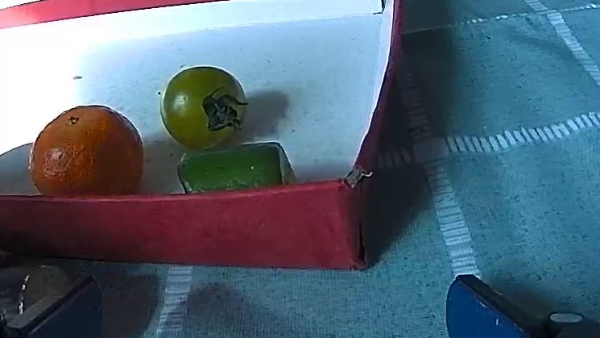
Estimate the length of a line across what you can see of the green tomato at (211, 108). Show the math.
Real size ≈ 3.4 cm
Edge pixels: (161, 108), (245, 108)
Size in pixels = 245 - 161 = 84 px
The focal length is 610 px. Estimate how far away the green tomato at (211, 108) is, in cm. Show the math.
Distance = focal length · real size / size in pixels = 610 · 3.4 / 84 = 24.7 cm
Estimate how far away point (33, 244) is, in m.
0.201
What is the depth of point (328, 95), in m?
0.265
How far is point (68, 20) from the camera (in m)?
0.366
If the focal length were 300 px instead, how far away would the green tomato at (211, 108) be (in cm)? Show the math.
Distance = focal length · real size / size in pixels = 300 · 3.4 / 84 = 12.1 cm
